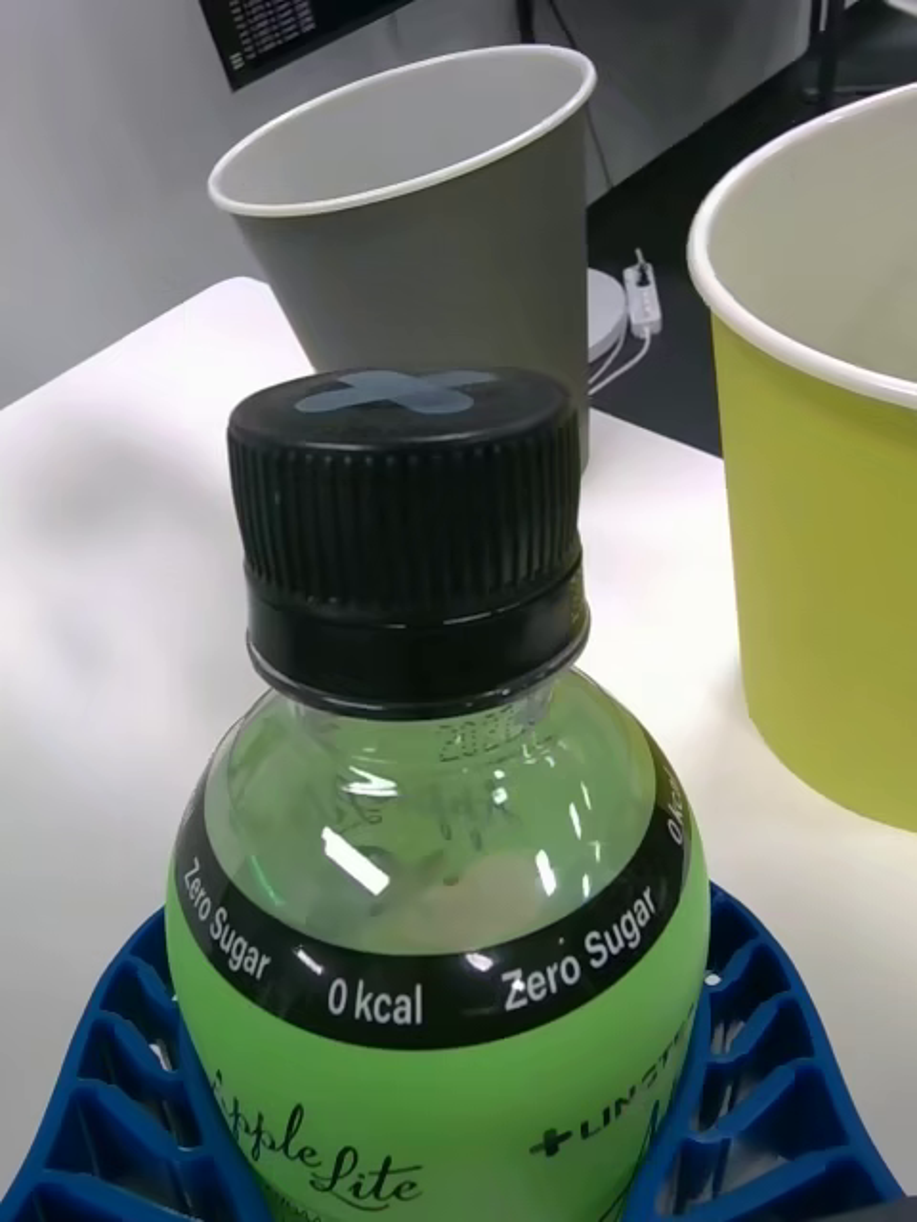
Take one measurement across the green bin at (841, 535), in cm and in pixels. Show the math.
True span ≈ 26.3 cm
Edge pixels: (802, 125), (802, 779)
Span in the image = 779 - 125 = 654 px
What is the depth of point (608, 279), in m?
2.081
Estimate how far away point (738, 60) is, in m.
2.629
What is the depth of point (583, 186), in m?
0.386
